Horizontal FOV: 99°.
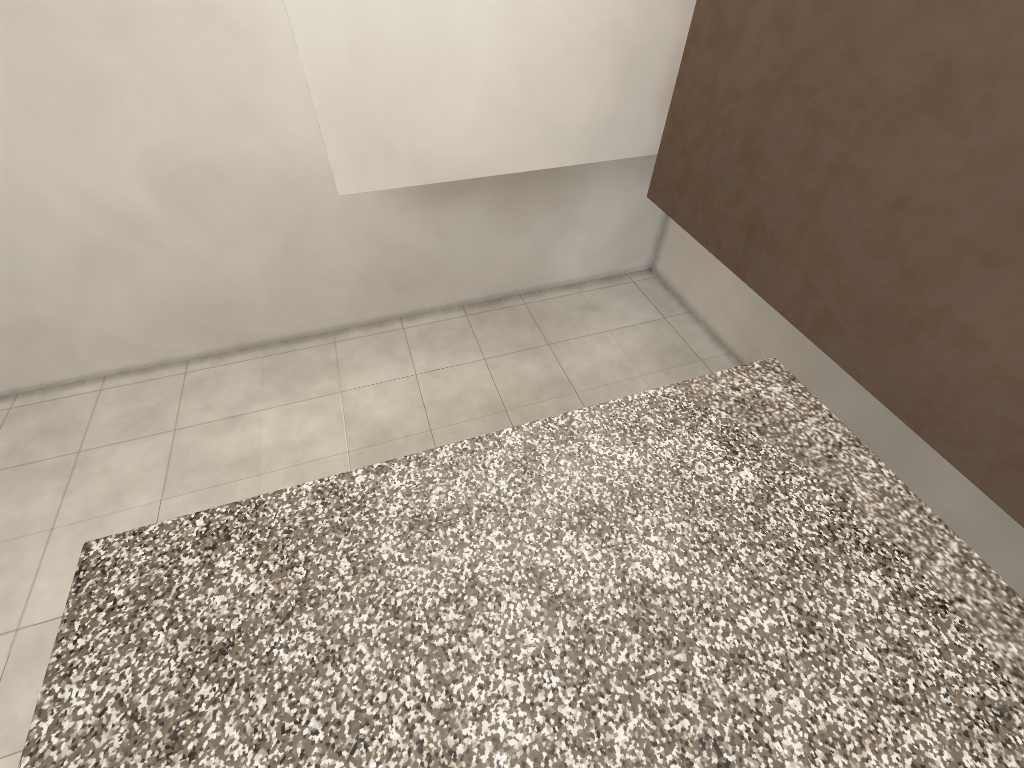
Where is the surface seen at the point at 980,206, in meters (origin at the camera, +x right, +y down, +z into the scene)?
(0.569, -0.216, 0.536)

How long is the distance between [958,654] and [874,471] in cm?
21.7

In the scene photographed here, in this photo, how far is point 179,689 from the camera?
0.424m

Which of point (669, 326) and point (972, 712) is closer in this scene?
point (972, 712)

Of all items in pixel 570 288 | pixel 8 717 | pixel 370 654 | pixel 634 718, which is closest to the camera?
pixel 634 718

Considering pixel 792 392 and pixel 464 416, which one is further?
pixel 464 416

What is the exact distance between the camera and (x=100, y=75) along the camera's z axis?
3.879 ft

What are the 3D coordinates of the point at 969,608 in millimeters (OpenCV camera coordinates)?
(504, 247, 486)

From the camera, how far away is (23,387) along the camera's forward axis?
5.665ft

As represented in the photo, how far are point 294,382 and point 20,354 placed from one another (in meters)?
0.951

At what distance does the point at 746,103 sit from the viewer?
809 millimetres

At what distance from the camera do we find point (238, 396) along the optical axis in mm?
1749

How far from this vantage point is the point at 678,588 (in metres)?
0.494

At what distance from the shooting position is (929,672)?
0.445m

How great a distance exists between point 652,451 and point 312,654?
46.6 centimetres

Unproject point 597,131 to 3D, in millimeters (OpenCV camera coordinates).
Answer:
(237, -700, 1224)

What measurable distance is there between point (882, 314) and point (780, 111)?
1.251 feet

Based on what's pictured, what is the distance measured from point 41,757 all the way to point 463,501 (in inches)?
16.99

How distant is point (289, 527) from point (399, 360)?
4.626ft

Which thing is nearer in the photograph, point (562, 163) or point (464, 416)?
point (562, 163)

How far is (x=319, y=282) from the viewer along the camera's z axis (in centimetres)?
181.7

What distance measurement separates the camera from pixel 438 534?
0.529 meters

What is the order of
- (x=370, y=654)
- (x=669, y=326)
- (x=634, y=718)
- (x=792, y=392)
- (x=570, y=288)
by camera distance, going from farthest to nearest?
(x=570, y=288) → (x=669, y=326) → (x=792, y=392) → (x=370, y=654) → (x=634, y=718)
